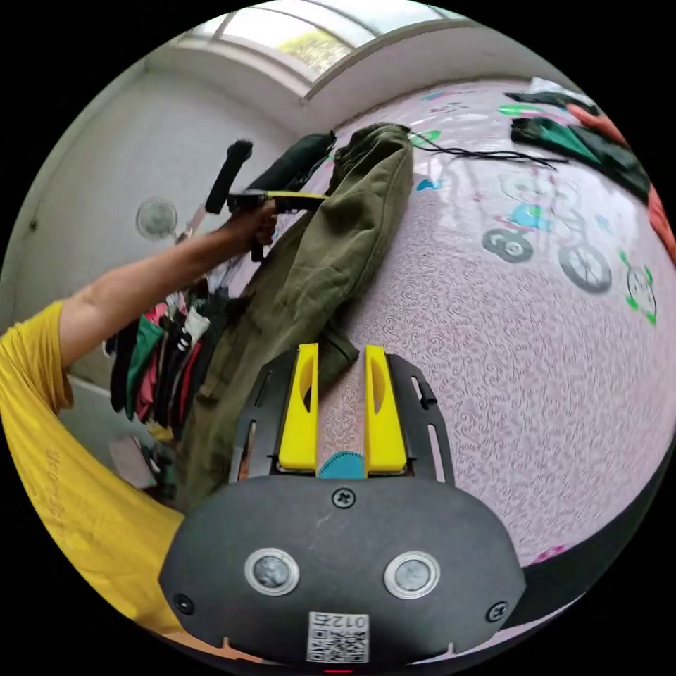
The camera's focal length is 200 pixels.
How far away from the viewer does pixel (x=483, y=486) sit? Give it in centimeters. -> Around 11.9 cm.
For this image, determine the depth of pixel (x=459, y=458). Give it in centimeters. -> It's roughly 14.4 cm from the lens.
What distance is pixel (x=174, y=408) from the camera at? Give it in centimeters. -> It's roughly 70.0 cm from the lens.
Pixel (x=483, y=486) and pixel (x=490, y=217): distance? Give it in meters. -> It's about 0.313 m.
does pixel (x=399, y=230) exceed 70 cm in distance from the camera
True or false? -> false
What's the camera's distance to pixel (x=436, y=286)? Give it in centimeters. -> 21.7 cm, roughly.
